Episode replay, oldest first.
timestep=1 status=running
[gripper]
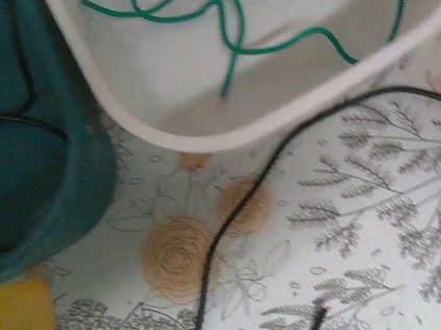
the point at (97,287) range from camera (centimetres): 21.4
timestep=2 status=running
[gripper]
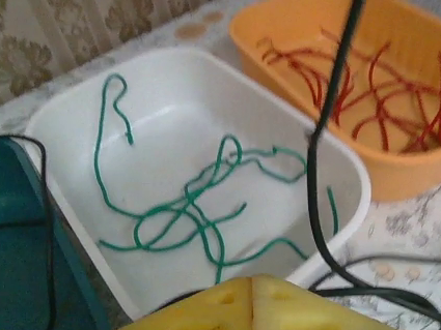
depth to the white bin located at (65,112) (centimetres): 33.7
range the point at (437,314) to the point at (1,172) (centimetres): 32.7
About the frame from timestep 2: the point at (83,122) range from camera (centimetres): 35.0
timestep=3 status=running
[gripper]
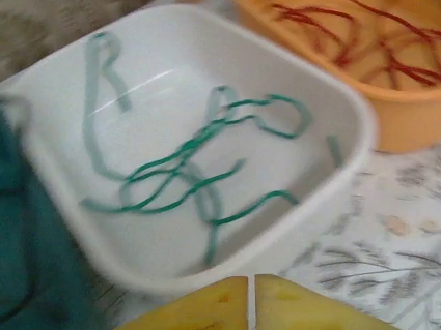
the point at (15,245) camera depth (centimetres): 28.2
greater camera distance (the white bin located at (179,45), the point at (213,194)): white bin located at (179,45)
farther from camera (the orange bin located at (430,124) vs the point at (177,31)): point at (177,31)
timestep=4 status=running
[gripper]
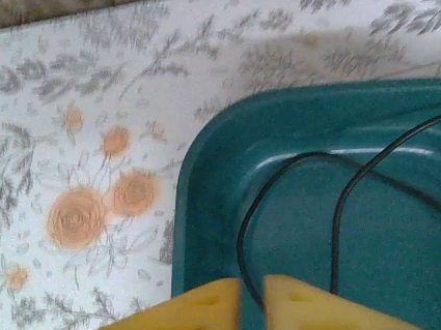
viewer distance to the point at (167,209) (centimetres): 25.5
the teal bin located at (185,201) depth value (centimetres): 18.3
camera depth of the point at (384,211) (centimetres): 22.3
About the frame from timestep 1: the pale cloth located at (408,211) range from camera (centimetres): 19.3
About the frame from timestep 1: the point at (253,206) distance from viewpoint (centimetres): 20.7
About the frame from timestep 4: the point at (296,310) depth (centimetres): 7.4
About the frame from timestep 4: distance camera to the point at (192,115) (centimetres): 26.7
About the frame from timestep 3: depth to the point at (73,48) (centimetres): 32.4
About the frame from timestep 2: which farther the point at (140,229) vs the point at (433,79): point at (433,79)
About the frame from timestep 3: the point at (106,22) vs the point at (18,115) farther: point at (106,22)
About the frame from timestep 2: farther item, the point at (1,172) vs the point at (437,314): point at (1,172)
